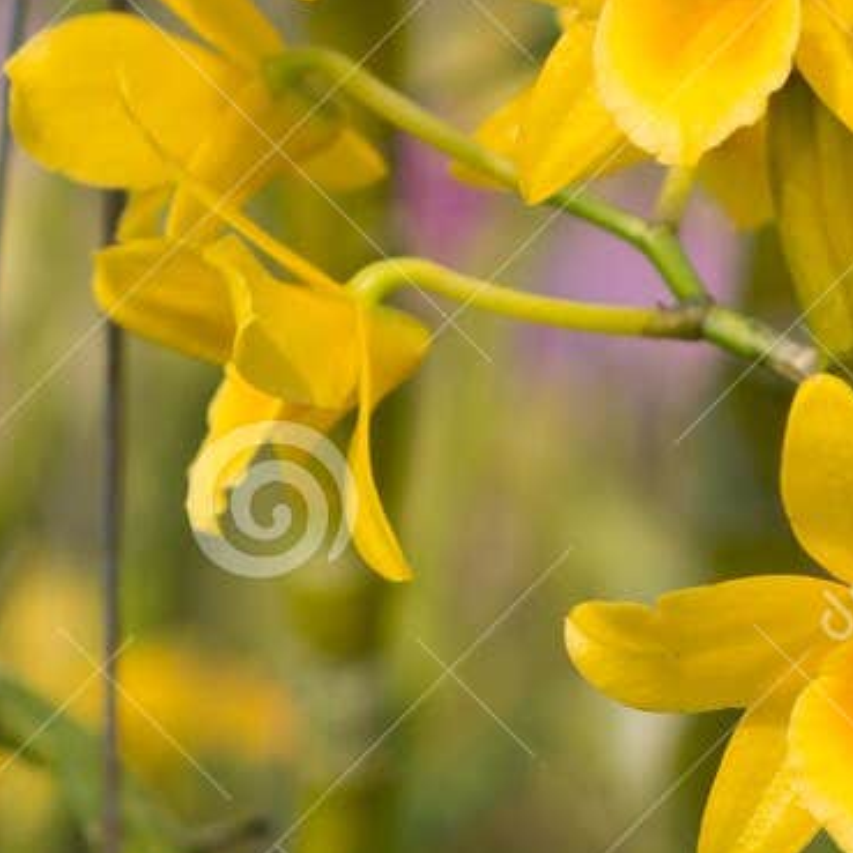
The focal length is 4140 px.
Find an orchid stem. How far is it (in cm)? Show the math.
Position in the image: (488, 165)
Opposite edges: (285, 52), (708, 299)
Span in pixels = √((708 − 285)² + (299 − 52)²) = 490 px
True span ≈ 4.5 cm
Depth = focal length × true span ÷ span in pixels = 4140 × 4.5 ÷ 490 = 38.0 cm
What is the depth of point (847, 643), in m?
0.343
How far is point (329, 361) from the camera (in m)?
0.372
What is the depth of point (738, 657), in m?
0.346
